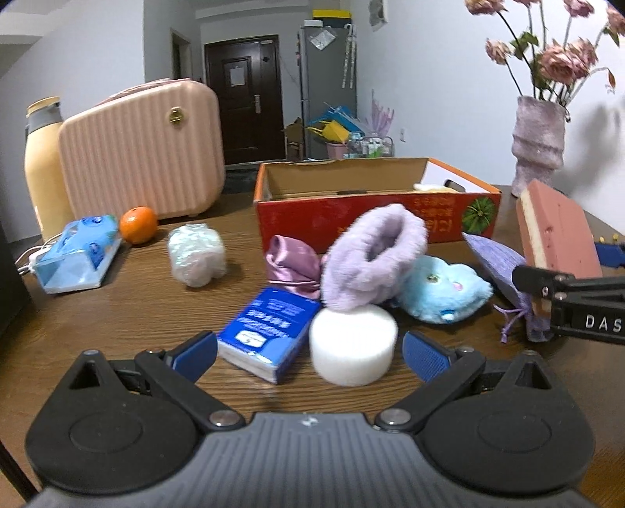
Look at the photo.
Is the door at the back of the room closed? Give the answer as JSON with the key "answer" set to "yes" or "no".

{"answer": "yes"}

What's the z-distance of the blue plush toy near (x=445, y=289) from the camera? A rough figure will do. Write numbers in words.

Twenty-two centimetres

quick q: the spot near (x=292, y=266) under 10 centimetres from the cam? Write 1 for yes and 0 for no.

0

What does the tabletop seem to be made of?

It seems to be made of brown wood or a wood-look material.

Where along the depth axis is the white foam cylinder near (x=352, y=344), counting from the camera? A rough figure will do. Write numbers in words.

Eighteen centimetres

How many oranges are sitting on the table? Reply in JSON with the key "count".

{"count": 1}

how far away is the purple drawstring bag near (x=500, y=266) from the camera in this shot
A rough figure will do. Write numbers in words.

Twenty-three centimetres

